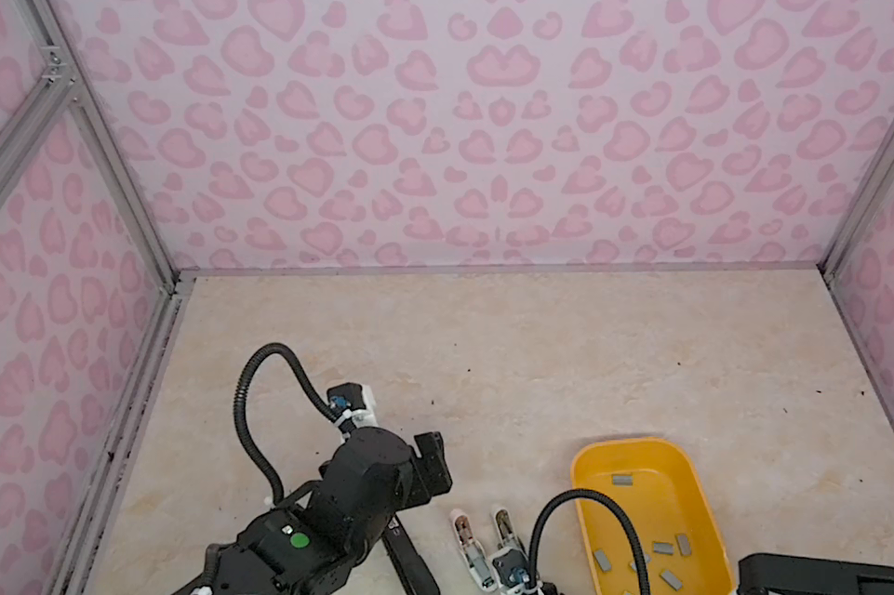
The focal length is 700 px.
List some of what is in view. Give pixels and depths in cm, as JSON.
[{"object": "pink mini stapler", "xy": [459, 519], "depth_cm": 86.9}]
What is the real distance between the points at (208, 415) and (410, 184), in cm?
47.9
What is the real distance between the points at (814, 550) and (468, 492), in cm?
46.0
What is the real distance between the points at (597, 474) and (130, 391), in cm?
75.3
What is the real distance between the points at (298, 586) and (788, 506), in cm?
69.9
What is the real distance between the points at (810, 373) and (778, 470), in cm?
19.9
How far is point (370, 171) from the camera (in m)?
1.12
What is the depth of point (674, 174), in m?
1.13
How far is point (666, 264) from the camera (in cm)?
126.8
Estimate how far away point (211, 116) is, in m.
1.04
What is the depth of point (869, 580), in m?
0.49
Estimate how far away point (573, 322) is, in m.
1.17
